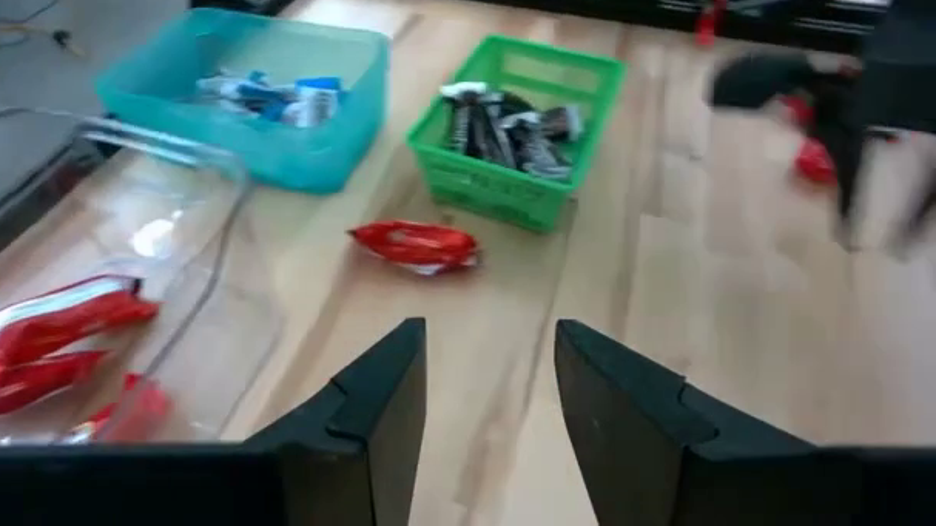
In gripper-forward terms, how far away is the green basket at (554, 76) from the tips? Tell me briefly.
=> Still 0.320 m.
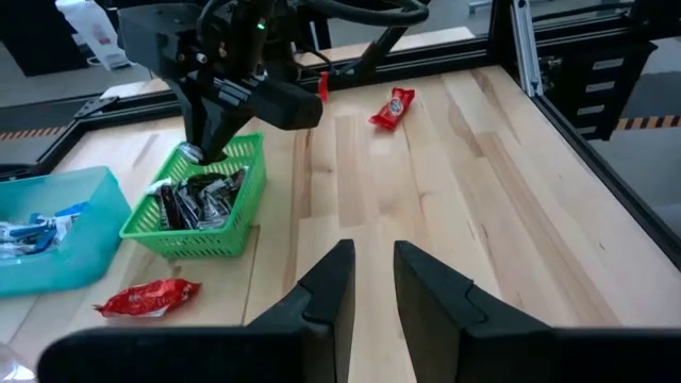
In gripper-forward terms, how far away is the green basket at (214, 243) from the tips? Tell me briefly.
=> Still 0.195 m.
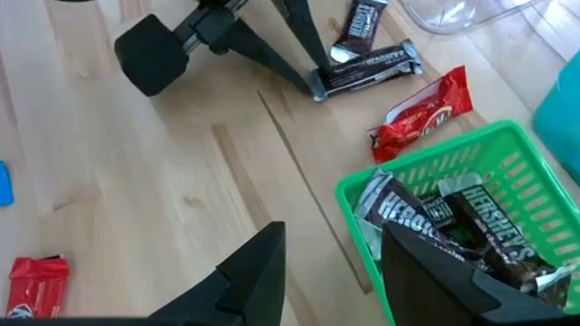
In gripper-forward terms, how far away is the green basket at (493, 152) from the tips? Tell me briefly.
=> Still 0.117 m.
